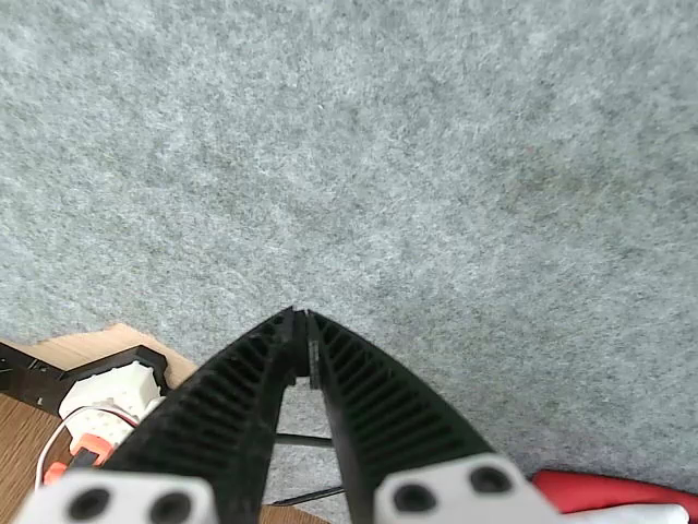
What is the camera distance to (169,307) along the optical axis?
0.240m

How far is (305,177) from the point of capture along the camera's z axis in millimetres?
188

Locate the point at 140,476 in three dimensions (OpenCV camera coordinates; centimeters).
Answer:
(-3.2, 3.5, 7.8)

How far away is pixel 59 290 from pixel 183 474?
0.198m

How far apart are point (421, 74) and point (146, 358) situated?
19.6cm

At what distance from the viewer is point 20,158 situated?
200 mm

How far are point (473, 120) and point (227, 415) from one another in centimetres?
12.3

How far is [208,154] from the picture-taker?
18.9cm

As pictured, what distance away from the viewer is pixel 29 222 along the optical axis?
21.9 centimetres

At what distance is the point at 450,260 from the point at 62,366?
225 millimetres

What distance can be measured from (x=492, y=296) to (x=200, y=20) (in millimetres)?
151

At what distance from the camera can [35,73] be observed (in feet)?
0.585

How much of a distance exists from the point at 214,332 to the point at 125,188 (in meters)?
0.082

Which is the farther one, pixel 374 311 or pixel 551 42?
pixel 374 311

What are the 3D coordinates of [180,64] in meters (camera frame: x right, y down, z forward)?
(-0.055, -0.065, 0.170)

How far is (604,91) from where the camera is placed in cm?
15.4

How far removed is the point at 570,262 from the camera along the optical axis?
192 mm

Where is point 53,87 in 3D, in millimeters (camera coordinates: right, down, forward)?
(-105, -61, 181)

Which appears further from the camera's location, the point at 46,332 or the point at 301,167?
the point at 46,332

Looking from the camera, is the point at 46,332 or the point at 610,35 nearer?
the point at 610,35

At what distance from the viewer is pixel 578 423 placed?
245 millimetres
